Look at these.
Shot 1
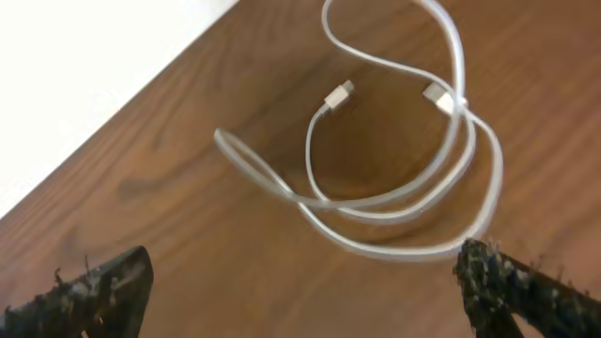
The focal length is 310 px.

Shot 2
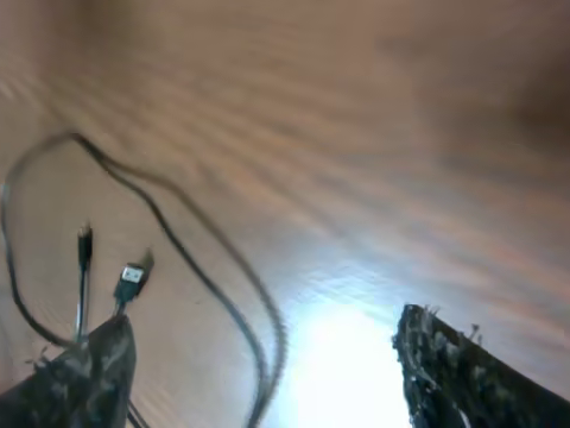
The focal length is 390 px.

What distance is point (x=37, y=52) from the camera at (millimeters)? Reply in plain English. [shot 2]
About 320 millimetres.

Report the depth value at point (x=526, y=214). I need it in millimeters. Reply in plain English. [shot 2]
It's 153 millimetres away.

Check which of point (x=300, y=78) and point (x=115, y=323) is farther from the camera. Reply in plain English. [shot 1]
Point (x=300, y=78) lies farther out.

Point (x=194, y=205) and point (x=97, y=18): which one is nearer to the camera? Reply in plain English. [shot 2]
Point (x=194, y=205) is the nearer one.

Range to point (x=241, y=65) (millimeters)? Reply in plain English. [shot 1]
268 millimetres.

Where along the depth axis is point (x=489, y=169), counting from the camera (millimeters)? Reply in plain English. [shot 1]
I'd say 198 millimetres.

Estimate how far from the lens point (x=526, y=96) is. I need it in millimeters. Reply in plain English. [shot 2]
Point (x=526, y=96) sits about 151 millimetres away.

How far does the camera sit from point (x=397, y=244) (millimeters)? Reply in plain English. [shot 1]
Depth: 200 millimetres.

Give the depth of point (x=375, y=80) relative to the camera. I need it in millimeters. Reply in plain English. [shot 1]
I'd say 233 millimetres.

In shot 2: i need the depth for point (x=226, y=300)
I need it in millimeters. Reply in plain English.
230 millimetres or so.

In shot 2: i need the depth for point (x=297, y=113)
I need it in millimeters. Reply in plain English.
That's 199 millimetres.

